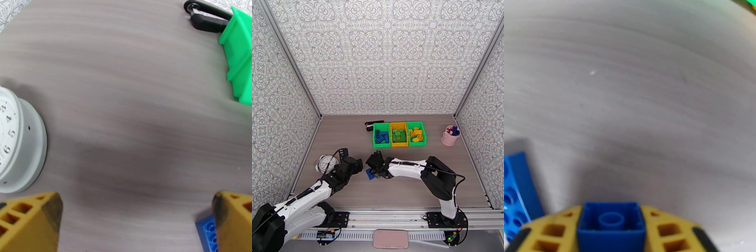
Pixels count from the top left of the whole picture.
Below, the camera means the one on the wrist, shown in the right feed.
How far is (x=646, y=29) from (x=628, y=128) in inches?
2.42

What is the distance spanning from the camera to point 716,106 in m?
0.098

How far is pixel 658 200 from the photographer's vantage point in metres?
0.099

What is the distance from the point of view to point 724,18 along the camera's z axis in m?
0.096

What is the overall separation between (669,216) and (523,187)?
8.3 cm

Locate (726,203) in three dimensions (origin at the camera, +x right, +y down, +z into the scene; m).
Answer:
(0.075, 0.057, 0.102)

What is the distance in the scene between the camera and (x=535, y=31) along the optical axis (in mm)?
90

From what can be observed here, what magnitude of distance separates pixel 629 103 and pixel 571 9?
0.076 m

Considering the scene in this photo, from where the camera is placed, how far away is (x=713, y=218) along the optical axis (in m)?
0.102

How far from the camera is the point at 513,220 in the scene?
0.074 meters

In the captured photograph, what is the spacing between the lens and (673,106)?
9.7cm

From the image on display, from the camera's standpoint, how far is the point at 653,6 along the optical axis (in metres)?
0.093

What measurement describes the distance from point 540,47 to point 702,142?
11.8 centimetres

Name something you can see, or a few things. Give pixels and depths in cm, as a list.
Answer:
- small blue lego (610, 222): 7.7 cm
- long blue lego (506, 192): 7.3 cm

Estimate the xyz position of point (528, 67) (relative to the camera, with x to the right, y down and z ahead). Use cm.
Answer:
(-6.4, -3.7, 9.1)
